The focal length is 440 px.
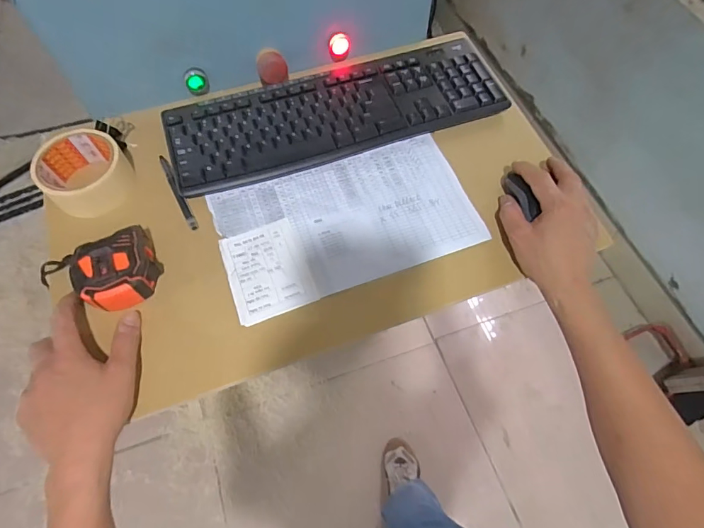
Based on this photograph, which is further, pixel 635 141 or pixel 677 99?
pixel 635 141

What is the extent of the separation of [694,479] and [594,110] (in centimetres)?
140.4

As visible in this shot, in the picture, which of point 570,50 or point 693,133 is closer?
point 693,133

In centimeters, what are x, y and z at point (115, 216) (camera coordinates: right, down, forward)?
(-27.1, -5.4, 50.4)

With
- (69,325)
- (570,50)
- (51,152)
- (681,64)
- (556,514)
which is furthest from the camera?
(570,50)

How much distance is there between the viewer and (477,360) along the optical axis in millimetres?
1548

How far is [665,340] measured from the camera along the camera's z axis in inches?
56.70

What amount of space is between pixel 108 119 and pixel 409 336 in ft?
3.854

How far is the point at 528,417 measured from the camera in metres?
1.441

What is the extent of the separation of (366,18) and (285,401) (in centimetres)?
117.0

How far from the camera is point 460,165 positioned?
23.18 inches

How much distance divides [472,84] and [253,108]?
11.30 inches

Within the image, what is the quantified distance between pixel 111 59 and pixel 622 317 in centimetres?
168.7

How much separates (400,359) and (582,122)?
3.411 ft

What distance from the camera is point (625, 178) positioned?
1.426m

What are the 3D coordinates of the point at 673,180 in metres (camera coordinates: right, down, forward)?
(0.934, -0.244, 1.274)

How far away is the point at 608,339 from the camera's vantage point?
41.2 cm

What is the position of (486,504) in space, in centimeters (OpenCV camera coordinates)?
(40.6, 72.7, 132.7)

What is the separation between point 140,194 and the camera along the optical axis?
51.7 cm

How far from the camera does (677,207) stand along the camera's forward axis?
129.4 cm

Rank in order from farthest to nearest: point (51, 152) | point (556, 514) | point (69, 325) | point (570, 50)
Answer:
point (570, 50) > point (556, 514) > point (51, 152) > point (69, 325)

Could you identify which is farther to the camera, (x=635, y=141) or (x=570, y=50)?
(x=570, y=50)

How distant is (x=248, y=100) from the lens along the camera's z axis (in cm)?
56.5
